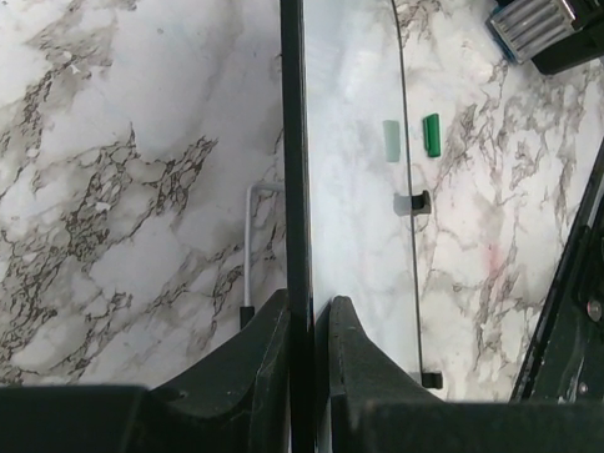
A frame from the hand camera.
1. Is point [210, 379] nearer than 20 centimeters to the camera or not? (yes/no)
yes
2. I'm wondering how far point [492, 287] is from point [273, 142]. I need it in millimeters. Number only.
273
